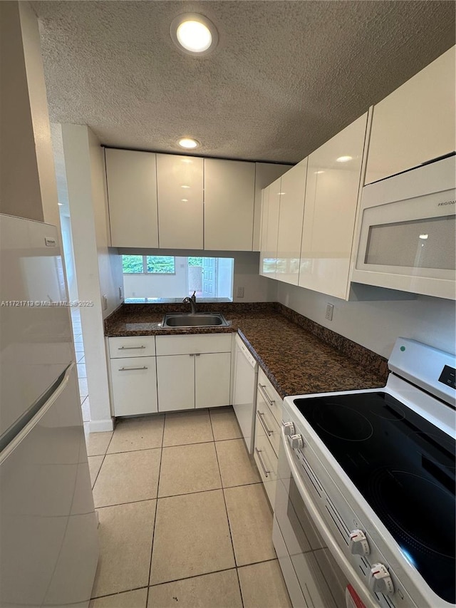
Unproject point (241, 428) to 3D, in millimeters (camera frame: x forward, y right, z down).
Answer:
(2002, 118, 1058)

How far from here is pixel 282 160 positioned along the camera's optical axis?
2.17 metres

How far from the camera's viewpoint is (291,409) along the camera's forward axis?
104cm

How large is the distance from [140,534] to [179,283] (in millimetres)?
3778

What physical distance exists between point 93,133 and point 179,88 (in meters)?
0.89

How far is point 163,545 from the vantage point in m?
1.31

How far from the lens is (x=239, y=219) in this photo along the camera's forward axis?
2252 millimetres

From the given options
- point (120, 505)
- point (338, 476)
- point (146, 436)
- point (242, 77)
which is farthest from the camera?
point (146, 436)

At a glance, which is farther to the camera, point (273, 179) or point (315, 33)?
point (273, 179)

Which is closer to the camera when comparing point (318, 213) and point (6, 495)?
point (6, 495)

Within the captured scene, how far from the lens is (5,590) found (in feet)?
1.84

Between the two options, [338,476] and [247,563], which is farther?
[247,563]

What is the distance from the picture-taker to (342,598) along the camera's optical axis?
70cm

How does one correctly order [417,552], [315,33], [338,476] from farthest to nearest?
1. [315,33]
2. [338,476]
3. [417,552]

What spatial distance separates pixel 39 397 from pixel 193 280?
3.77m

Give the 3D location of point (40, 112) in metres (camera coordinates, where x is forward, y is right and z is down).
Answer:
(1.01, -0.80, -0.82)

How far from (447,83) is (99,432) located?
2885mm

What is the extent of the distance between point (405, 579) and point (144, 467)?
1.74 metres

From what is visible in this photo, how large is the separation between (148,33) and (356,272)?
128cm

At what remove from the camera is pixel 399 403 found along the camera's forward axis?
3.57ft

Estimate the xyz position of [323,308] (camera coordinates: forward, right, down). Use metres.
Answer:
(1.91, 0.77, 0.03)

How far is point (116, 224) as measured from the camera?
80.0 inches

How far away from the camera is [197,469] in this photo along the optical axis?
1764mm
